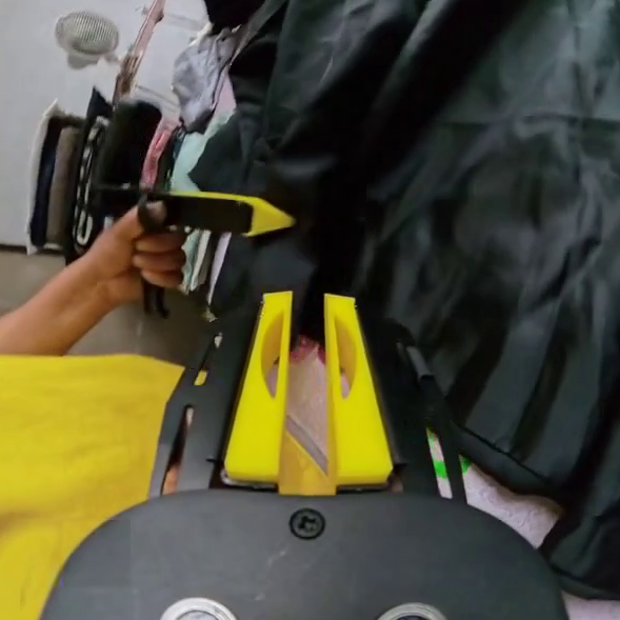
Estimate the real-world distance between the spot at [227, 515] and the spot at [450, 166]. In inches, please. 10 inches.
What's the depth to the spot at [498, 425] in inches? 7 inches.
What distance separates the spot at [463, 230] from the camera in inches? 8 inches.
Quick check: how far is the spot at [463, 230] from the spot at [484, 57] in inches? 6 inches.
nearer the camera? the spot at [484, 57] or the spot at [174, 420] The spot at [174, 420].
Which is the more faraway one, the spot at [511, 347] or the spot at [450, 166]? The spot at [450, 166].
